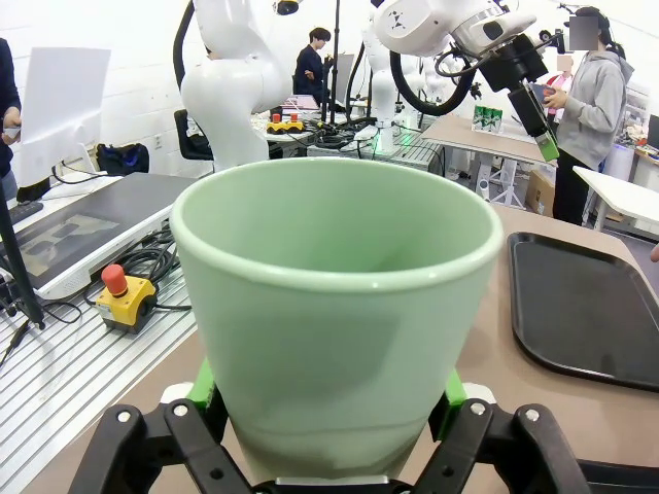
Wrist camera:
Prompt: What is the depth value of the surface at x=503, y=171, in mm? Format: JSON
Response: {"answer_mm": 3444}

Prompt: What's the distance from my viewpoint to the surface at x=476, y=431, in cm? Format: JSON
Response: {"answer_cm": 8.4}

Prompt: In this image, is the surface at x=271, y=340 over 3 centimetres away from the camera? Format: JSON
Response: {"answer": true}

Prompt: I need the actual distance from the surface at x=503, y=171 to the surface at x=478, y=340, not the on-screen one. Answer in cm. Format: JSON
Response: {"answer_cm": 359.0}

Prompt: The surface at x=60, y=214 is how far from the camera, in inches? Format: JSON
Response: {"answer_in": 31.5}

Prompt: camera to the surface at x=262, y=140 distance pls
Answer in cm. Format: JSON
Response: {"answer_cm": 67.2}

